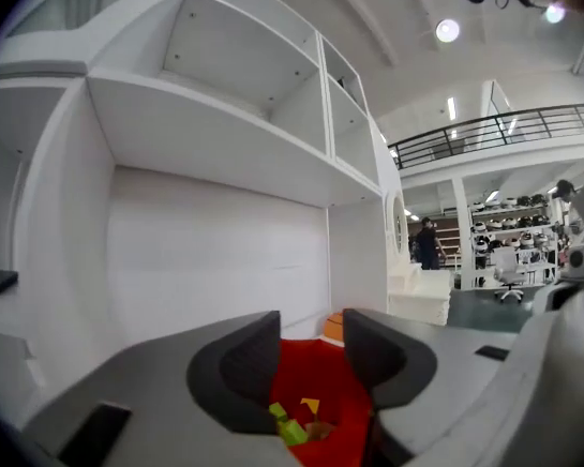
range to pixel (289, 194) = 18 inches
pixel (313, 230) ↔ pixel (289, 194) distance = 7 inches
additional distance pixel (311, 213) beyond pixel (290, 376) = 16 inches
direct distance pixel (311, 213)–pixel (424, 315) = 38 inches
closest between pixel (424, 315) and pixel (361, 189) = Pixel (361, 189)
